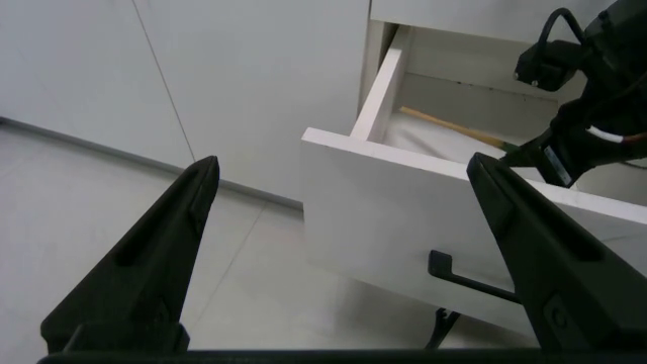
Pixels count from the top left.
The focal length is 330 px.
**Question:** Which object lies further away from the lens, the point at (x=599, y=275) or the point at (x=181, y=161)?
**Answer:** point at (x=181, y=161)

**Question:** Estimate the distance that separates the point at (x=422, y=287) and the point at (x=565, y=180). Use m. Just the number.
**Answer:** 0.192

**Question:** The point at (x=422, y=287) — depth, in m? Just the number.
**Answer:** 0.390

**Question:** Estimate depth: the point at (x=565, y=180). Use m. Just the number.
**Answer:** 0.344

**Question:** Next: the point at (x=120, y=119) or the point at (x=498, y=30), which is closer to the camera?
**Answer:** point at (x=498, y=30)

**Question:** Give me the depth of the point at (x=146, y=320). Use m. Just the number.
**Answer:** 0.073

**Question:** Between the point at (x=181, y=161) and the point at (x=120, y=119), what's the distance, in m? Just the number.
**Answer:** 0.160

